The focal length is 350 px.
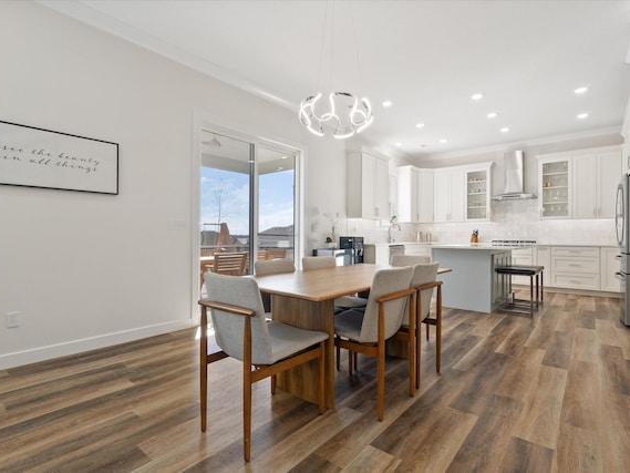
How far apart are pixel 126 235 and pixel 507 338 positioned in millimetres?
3729

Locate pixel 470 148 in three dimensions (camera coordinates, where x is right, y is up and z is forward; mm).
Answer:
(3251, 1832, 7150)

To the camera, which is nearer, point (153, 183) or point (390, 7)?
point (390, 7)

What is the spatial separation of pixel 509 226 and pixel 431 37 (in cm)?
487

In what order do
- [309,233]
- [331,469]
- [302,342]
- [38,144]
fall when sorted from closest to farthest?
[331,469], [302,342], [38,144], [309,233]

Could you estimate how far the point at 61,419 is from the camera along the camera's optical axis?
1937mm

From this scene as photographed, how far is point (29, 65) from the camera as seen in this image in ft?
8.93

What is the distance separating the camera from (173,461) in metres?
1.55

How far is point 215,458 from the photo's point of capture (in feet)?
5.17

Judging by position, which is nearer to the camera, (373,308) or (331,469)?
(331,469)

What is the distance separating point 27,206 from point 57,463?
200cm

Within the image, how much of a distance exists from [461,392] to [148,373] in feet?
7.08

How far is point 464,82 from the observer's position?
4104 millimetres

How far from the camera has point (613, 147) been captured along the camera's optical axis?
216 inches

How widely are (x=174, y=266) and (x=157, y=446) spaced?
218 centimetres

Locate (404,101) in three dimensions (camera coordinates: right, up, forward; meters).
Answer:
(1.23, 1.85, 4.71)

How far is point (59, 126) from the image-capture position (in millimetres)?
2861

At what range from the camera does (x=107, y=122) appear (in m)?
3.13

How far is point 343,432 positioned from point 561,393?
1475 mm

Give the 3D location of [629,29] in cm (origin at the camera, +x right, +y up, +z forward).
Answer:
(281, 185, 300)

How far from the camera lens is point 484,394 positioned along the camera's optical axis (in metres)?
2.15

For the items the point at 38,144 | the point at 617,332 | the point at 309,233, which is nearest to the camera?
the point at 38,144
